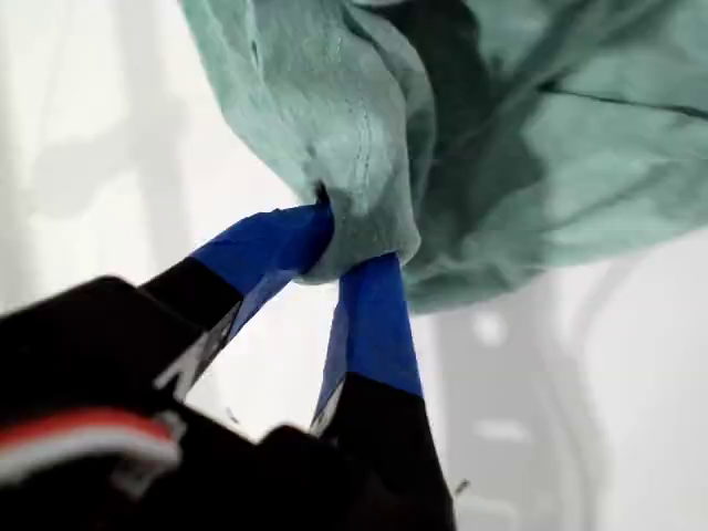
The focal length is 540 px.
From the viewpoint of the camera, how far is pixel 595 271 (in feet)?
0.78
